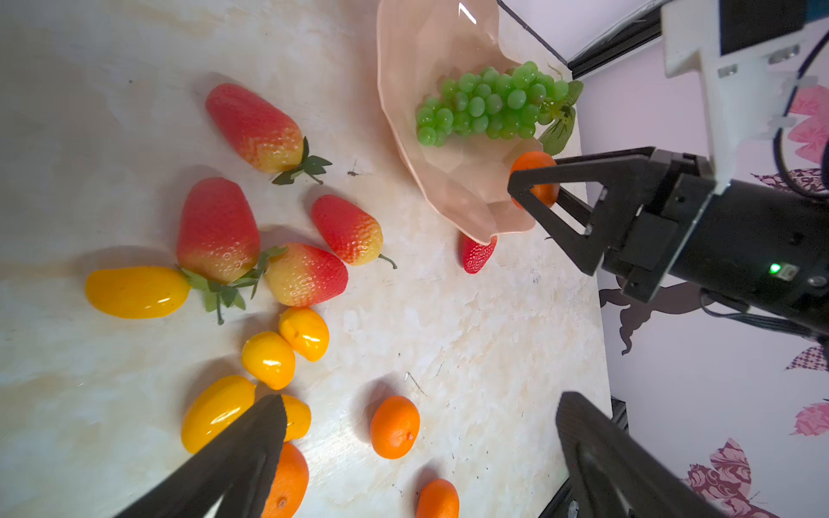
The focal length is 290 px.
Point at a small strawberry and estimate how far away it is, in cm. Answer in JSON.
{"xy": [263, 134], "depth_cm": 17.9}
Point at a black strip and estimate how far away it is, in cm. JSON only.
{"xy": [525, 29], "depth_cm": 51.3}
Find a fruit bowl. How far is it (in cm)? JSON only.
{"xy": [435, 36], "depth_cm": 30.2}
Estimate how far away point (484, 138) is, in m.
0.355
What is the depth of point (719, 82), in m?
0.138
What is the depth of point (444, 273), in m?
0.315
